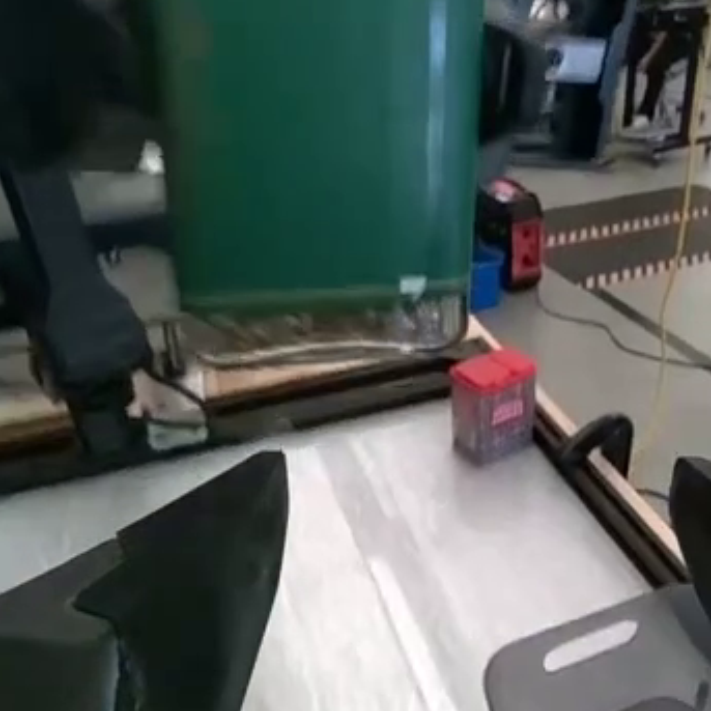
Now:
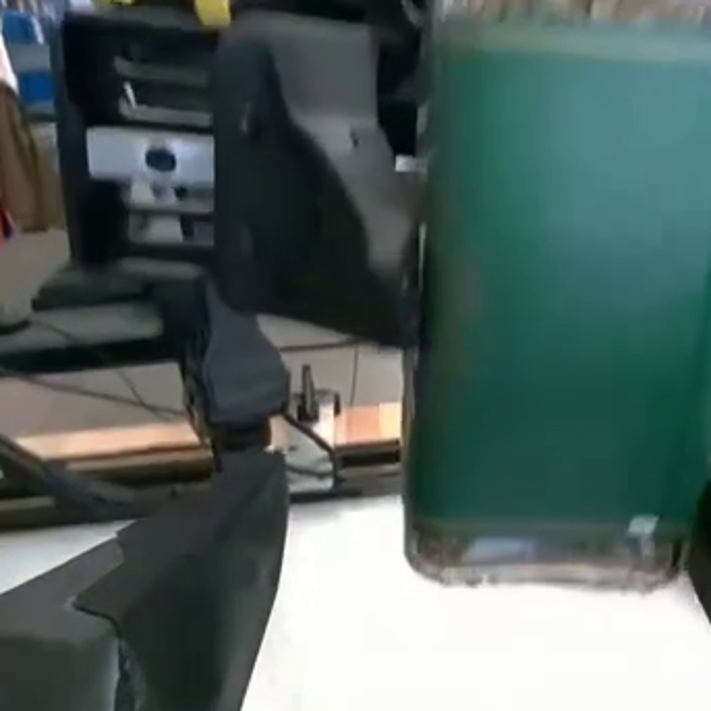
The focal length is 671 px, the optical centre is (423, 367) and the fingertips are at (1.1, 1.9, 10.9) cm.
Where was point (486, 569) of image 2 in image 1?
[268, 350]
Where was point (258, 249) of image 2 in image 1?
[12, 98]
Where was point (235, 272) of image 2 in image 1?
out of view
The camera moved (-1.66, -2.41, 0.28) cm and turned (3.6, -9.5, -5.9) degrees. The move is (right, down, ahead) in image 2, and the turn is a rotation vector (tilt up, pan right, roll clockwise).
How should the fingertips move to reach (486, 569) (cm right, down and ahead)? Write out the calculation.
In image 1: (268, 350)
Lens distortion: small
With the camera's turn undone = (268, 350) rotated by (-3.6, 9.5, 5.9) degrees = (382, 382)
Shift in y = 382 - 569 = -187 px
Pixels from centre = 382 - 367 = 15 px
Depth = (focal length * move down - pixels from centre * move ahead) / shift = (671 * (-2.41) - 15 * 0.28) / (-187) = (-1617.11 - 4.2) / (-187) = -1621.31 / (-187) = 8.7 cm
Right of the camera = (x - centre x) * depth / focal length = (486 - 423) * 8.7 / 671 = 0.8 cm
Down from the camera = (y - centre y) * depth / focal length = (569 - 367) * 8.7 / 671 = 2.6 cm
From the fingertips = (right, down, depth) - fingertips = (0.8, 2.6, 8.7) - (1.1, 1.9, 10.9) = (-0.3, 0.7, -2.2) cm
Between the fingers? yes
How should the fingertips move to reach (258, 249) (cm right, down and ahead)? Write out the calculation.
In image 1: (12, 98)
Lens distortion: small
With the camera's turn undone = (12, 98) rotated by (-3.6, 9.5, 5.9) degrees = (183, 133)
Shift in y = 133 - 249 = -116 px
Pixels from centre = 133 - 367 = -234 px
Depth = (focal length * move down - pixels from centre * move ahead) / shift = (671 * (-2.41) - (-234) * 0.28) / (-116) = (-1617.11 - (-65.52)) / (-116) = -1551.59 / (-116) = 13.4 cm
Right of the camera = (x - centre x) * depth / focal length = (258 - 423) * 13.4 / 671 = -3.3 cm
Down from the camera = (y - centre y) * depth / focal length = (249 - 367) * 13.4 / 671 = -2.4 cm
From the fingertips = (right, down, depth) - fingertips = (-3.3, -2.4, 13.4) - (1.1, 1.9, 10.9) = (-4.4, -4.3, 2.5) cm
Between the fingers? no
